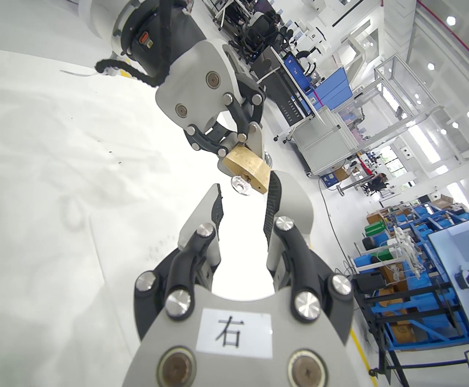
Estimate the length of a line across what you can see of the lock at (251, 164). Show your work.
Real size ≈ 2.5 cm
Endpoints: (242, 178), (258, 156)
Size in pixels = √((258 − 242)² + (178 − 156)²) = 27 px
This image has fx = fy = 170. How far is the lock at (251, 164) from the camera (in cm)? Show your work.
Depth = focal length × real size ÷ size in pixels = 170 × 2.5 ÷ 27 = 15.7 cm
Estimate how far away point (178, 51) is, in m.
0.12
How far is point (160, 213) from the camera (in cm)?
29.2
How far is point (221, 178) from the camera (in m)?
0.43
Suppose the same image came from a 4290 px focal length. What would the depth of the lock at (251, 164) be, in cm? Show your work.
Depth = focal length × real size ÷ size in pixels = 4290 × 2.5 ÷ 27 = 397.2 cm
